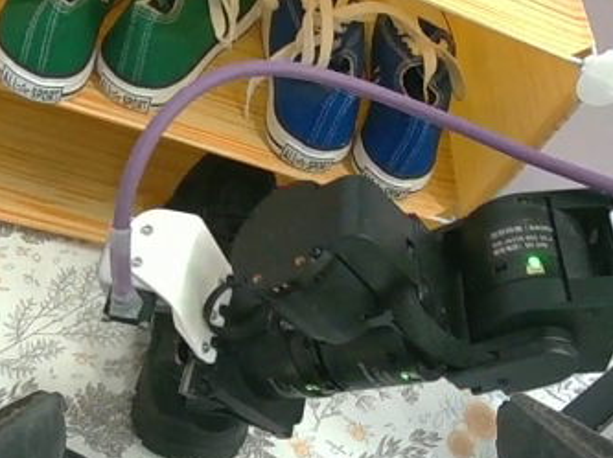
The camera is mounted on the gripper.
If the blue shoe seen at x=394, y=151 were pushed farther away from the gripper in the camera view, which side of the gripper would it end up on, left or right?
right
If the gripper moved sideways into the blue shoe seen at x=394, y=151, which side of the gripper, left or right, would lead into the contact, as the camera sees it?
right
